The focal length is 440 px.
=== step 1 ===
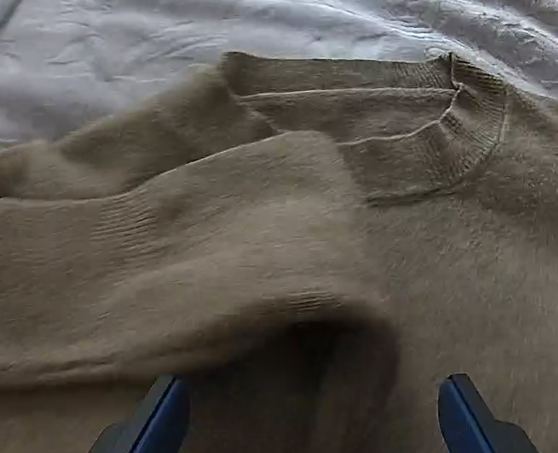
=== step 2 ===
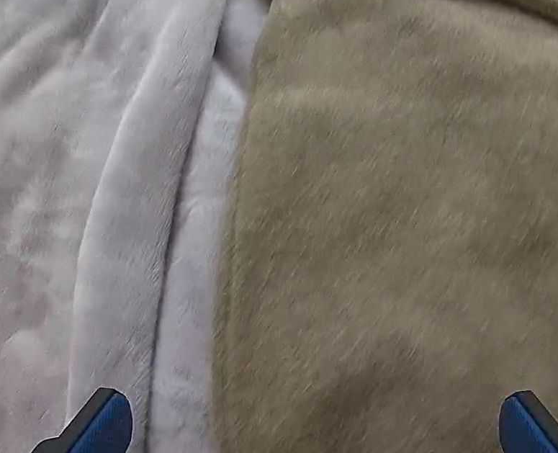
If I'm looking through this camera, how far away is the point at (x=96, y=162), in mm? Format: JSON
{"answer_mm": 202}
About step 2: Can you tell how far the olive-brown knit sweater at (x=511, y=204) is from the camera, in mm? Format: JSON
{"answer_mm": 177}
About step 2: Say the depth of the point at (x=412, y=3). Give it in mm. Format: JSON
{"answer_mm": 216}
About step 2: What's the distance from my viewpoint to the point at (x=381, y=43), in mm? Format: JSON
{"answer_mm": 212}
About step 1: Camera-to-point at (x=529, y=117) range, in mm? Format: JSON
{"answer_mm": 237}
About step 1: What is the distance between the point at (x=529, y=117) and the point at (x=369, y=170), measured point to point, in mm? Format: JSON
{"answer_mm": 119}
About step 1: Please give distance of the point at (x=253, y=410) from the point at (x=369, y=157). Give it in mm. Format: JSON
{"answer_mm": 130}
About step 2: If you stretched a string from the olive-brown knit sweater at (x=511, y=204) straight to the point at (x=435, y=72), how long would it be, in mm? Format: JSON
{"answer_mm": 76}
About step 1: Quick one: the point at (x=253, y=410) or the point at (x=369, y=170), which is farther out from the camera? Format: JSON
{"answer": "point at (x=369, y=170)"}
